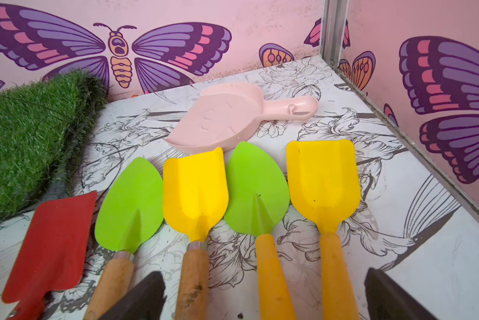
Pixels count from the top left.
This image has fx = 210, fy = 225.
> Which way should I jog the tool to line it up with the red shovel at column 48, row 264, left or right?
Options: left | right
left
> how far forward along the gripper's pointing direction is the red shovel at column 48, row 264 relative to the finger tips
Options: 6.9 cm | 3.3 cm | 4.8 cm | 2.2 cm
6.9 cm
